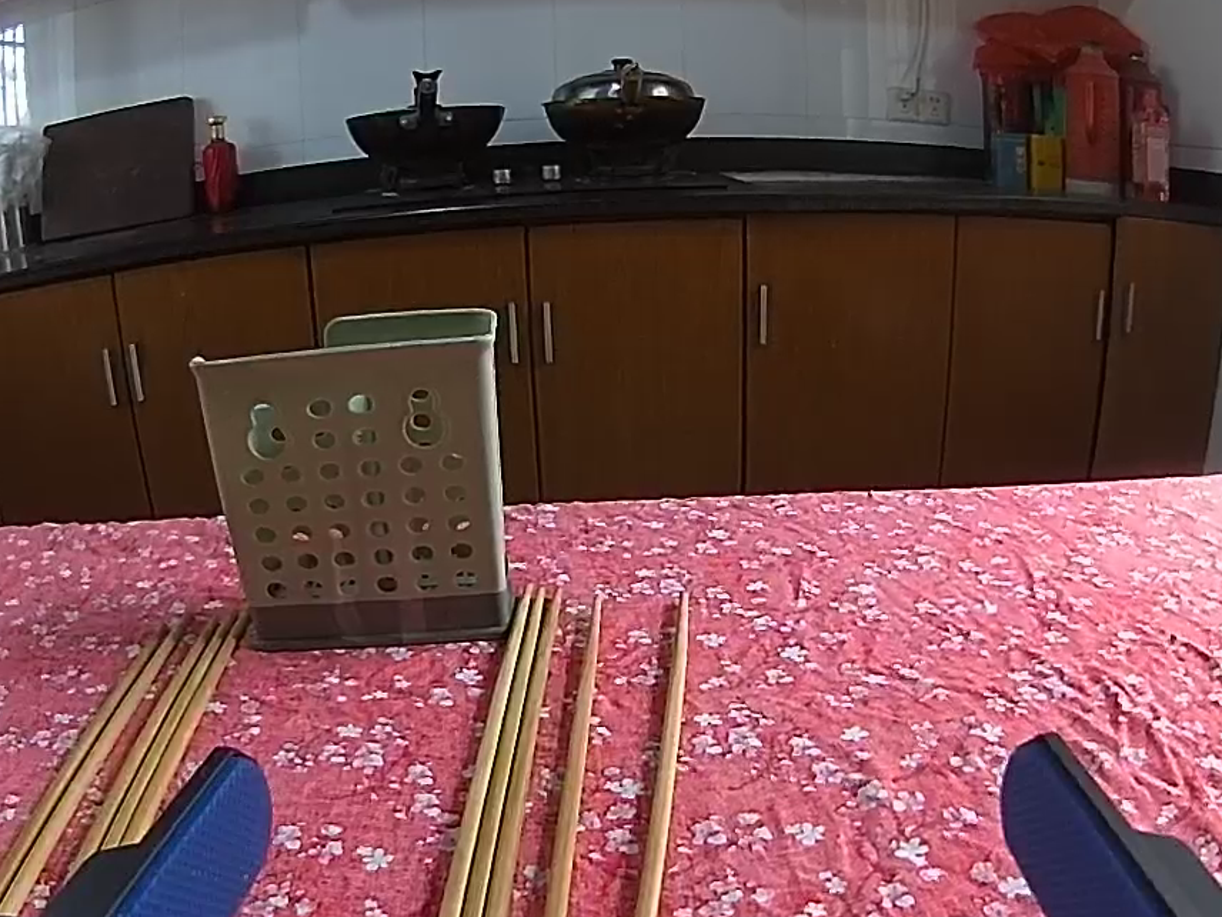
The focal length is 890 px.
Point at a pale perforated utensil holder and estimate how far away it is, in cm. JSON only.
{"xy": [357, 450], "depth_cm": 36.9}
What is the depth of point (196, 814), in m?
0.092
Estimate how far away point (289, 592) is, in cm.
39.4
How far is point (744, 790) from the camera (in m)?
0.312
